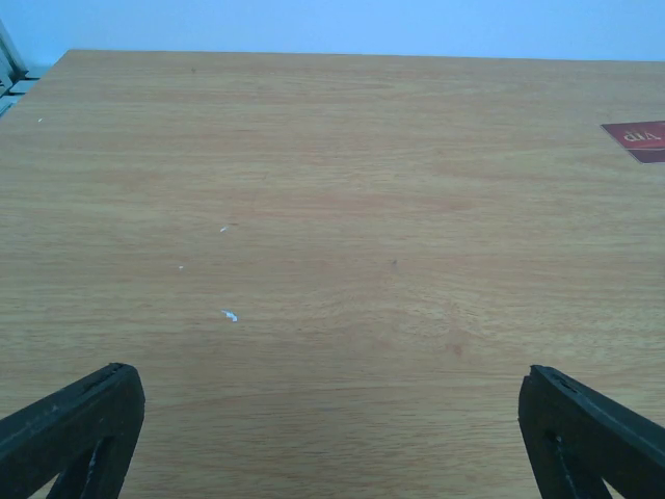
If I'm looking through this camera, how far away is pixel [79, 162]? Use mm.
Estimated at 283 millimeters.
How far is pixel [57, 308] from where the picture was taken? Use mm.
202 millimeters.
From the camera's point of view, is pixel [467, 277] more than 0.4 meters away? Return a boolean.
False
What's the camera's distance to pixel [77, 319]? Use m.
Estimated at 0.198 meters.
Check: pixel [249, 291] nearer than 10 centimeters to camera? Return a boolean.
False
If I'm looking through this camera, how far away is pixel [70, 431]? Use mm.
It's about 70 millimeters away.
